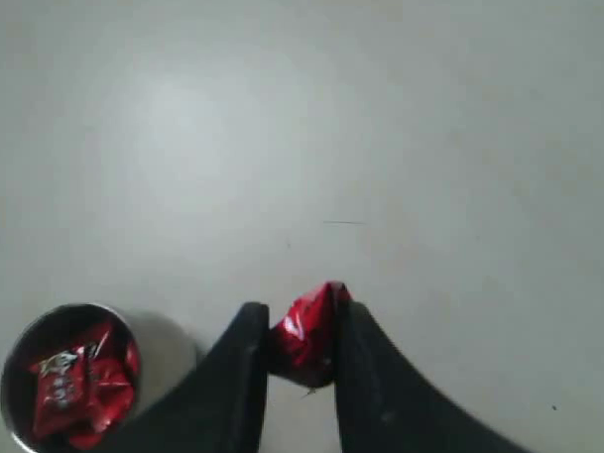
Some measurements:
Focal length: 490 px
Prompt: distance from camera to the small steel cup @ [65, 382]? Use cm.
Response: The depth is 21.8 cm.

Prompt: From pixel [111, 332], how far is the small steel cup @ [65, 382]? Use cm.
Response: I'd say 2.7 cm.

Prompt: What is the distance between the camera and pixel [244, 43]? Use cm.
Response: Approximately 34.4 cm.

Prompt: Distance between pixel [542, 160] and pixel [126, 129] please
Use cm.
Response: My estimate is 26.9 cm.

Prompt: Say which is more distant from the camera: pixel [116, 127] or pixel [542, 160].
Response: Pixel [116, 127].

